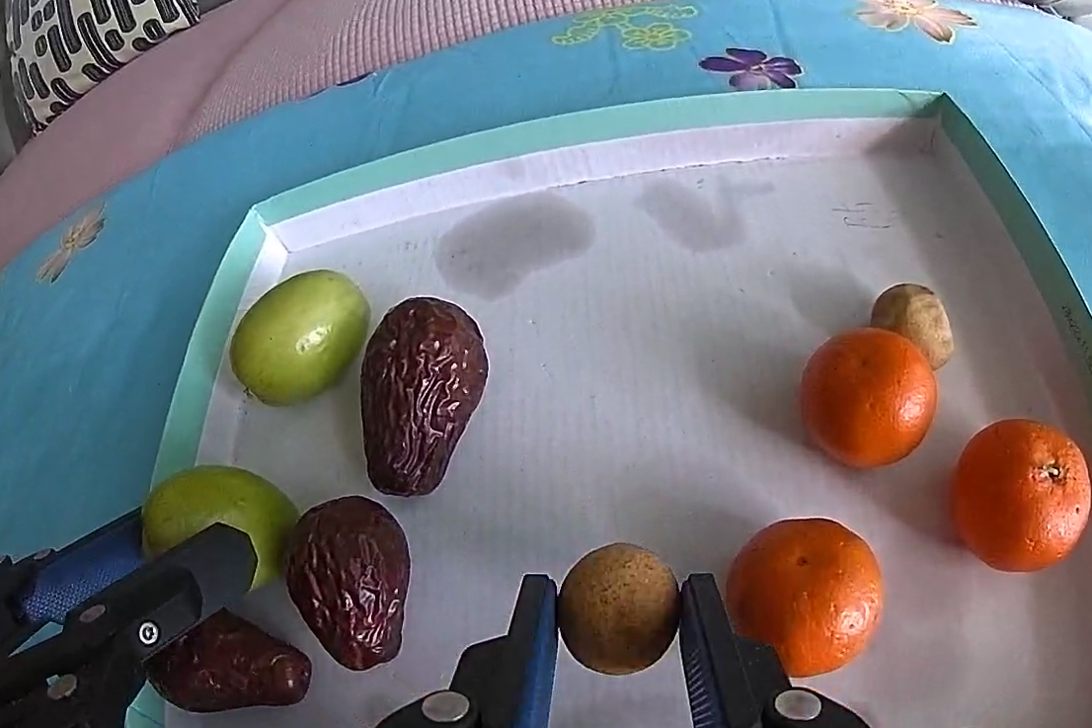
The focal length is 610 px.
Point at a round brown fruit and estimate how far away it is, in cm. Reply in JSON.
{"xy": [619, 623], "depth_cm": 11.1}
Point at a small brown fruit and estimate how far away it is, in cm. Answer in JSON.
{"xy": [913, 321], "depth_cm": 15.0}
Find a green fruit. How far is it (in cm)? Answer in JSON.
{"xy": [218, 514], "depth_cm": 13.5}
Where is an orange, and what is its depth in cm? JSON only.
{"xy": [804, 597], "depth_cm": 11.7}
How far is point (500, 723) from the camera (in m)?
0.077
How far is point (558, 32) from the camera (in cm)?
29.1
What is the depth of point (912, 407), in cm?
13.3
